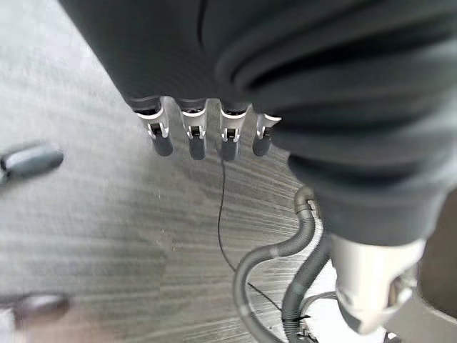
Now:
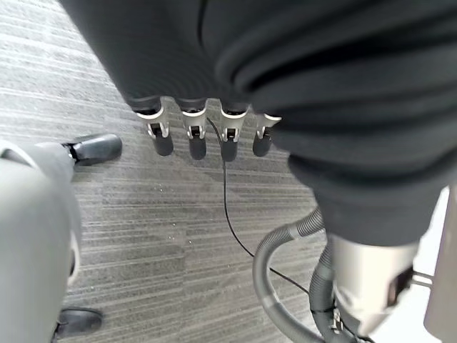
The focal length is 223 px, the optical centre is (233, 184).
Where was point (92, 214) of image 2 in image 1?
[93, 210]
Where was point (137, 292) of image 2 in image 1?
[114, 292]
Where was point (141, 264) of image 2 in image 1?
[125, 264]
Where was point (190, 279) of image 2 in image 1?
[166, 285]
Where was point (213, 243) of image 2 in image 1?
[193, 253]
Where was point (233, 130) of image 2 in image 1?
on the gripper
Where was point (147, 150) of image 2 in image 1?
[156, 159]
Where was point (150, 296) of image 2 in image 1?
[126, 297]
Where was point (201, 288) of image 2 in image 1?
[174, 295]
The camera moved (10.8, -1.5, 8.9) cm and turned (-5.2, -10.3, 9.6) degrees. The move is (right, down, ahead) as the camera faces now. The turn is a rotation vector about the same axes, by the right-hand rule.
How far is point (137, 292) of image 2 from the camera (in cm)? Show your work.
Same point in image 1: (114, 292)
Lens distortion: small
Without the rotation = (114, 292) rotated by (5.2, 10.3, -9.6) degrees = (180, 275)
Shift in x = 180 − 137 = 43 px
Pixels from centre = 180 − 233 = -53 px
Depth = (focal length × move right − pixels from centre × move ahead) ÷ shift = (223 × 10.8 − (-53) × 8.9) ÷ 43 = (2408.4 − (-471.7)) ÷ 43 = 2880.1 ÷ 43 = 67.0 cm
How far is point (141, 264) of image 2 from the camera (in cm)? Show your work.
Same point in image 1: (125, 264)
Lens distortion: small
Without the rotation = (125, 264) rotated by (5.2, 10.3, -9.6) degrees = (185, 250)
Shift in x = 185 − 141 = 44 px
Pixels from centre = 185 − 233 = -48 px
Depth = (focal length × move right − pixels from centre × move ahead) ÷ shift = (223 × 10.8 − (-48) × 8.9) ÷ 44 = (2408.4 − (-427.2)) ÷ 44 = 2835.6 ÷ 44 = 64.4 cm
